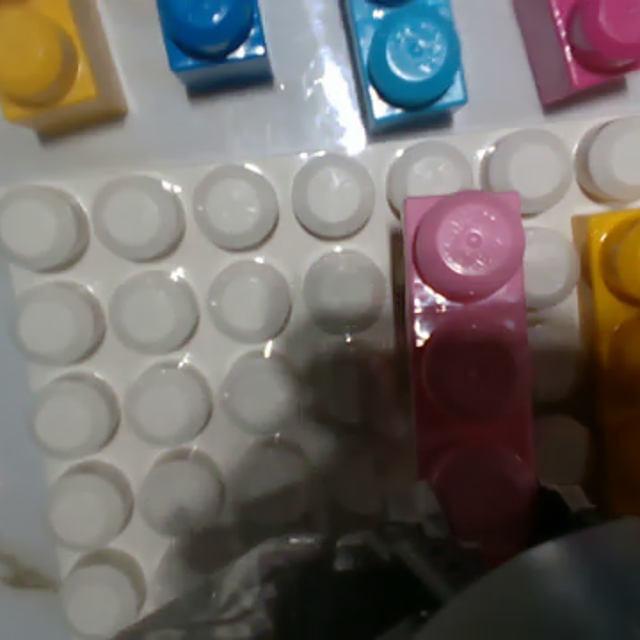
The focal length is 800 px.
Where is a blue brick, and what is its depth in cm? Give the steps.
Position in the image: (402, 29)
Endpoints: (355, 67), (460, 50)
Apparent span = √((460 − 355)² + (67 − 50)²) = 106 px
Physical span ≈ 3.2 cm
Depth = focal length × physical span ÷ apparent span = 800 × 3.2 ÷ 106 = 24.2 cm
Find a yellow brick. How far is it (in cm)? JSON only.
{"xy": [41, 56], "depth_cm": 23.6}
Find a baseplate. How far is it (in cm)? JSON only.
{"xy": [354, 456], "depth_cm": 27.4}
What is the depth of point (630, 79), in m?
0.29
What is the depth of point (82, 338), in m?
0.26
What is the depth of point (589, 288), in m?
0.27
